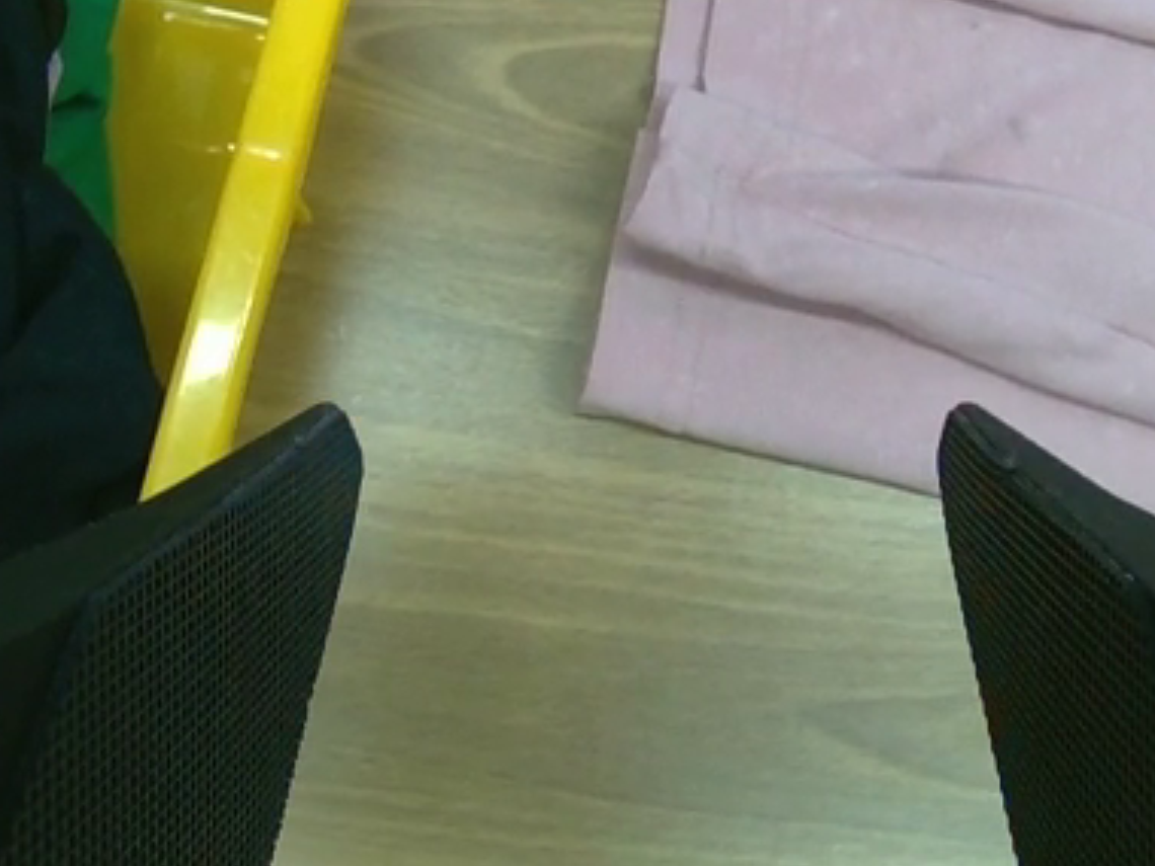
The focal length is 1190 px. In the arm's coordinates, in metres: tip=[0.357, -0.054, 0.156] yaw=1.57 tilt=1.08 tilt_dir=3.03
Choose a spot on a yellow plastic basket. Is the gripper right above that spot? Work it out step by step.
Yellow plastic basket: at (272, 120)
Spot straight below the gripper: (548, 475)
Gap right in the picture ≈ -0.058 m
Gap up in the picture ≈ 0.062 m
Picture right, in the arm's axes = (cos(yaw), sin(yaw)) = (cos(1.57), sin(1.57)) = (0.001, 1.000)
Picture up, in the arm's axes = (-sin(yaw), cos(yaw)) = (-1.000, 0.001)
Move = gap right × picture right + gap up × picture up = -0.058 × (0.001, 1.000) + 0.062 × (-1.000, 0.001) = (-0.062, -0.058) m
Target = tip + move = (0.357, -0.054) + (-0.062, -0.058) = (0.295, -0.112) m
Distance to move = √((-0.062)² + (-0.058)²) = 0.085 m
Lined up (within 0.02 m)? 0.085 ≥ 0.02, so no
